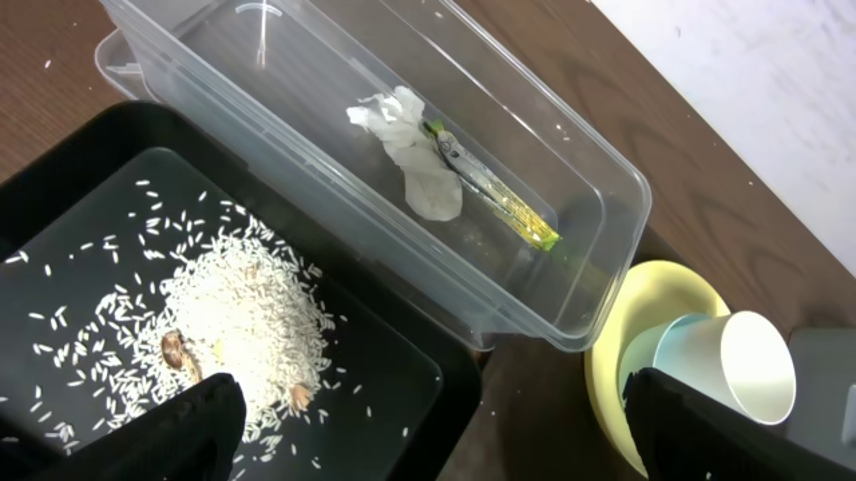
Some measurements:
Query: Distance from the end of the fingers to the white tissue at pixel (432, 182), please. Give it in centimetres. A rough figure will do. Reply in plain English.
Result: Straight-line range from the fingertips to the white tissue at pixel (432, 182): 22 centimetres.
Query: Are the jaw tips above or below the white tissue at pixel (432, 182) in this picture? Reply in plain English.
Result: The jaw tips appear below the white tissue at pixel (432, 182) in the picture.
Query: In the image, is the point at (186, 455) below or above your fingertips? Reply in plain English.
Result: In the image, the point at (186, 455) is below the fingertips.
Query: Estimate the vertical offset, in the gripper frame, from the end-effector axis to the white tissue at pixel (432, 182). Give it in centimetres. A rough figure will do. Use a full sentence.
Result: The up/down offset of the white tissue at pixel (432, 182) from the tool axis, in the gripper frame, is 2 centimetres down.
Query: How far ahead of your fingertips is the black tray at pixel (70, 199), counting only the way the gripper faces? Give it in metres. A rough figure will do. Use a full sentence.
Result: For the fingertips to be even with the black tray at pixel (70, 199), the arm must advance 0.16 metres.
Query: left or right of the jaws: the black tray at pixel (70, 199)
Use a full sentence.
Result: To center on the black tray at pixel (70, 199), the arm must translate left.
